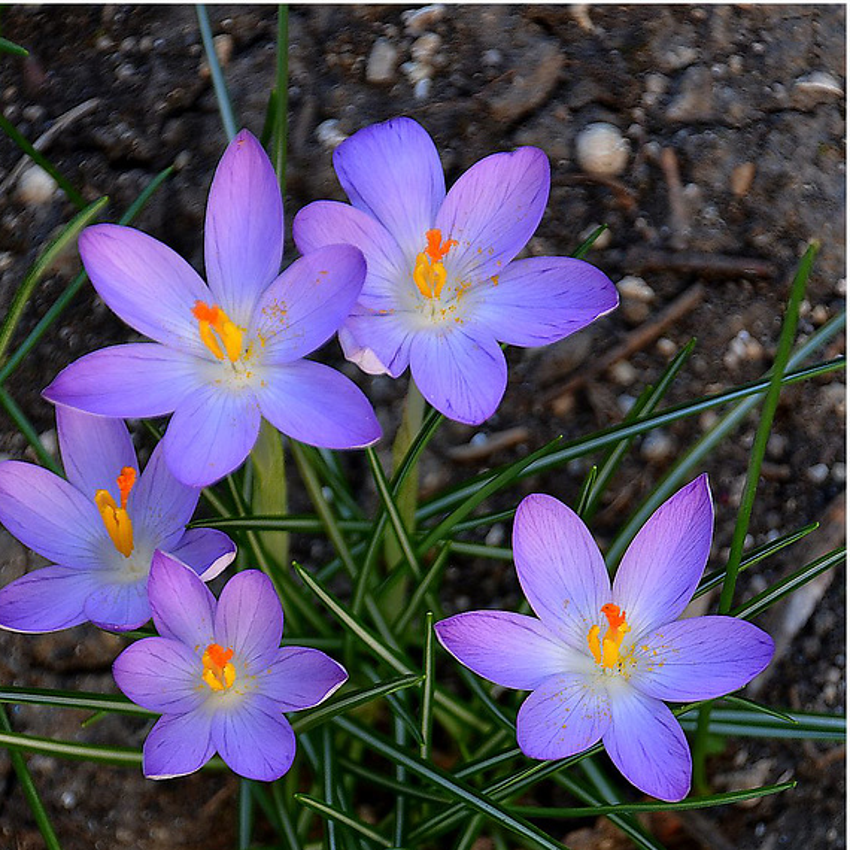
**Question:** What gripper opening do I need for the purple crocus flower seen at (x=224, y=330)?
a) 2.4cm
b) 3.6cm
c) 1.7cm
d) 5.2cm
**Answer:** d

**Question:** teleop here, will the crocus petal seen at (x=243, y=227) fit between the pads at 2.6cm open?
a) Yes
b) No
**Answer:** a

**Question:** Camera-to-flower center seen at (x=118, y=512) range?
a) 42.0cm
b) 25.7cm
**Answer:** b

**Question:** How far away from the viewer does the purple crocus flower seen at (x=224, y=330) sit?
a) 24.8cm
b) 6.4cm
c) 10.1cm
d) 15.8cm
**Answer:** a

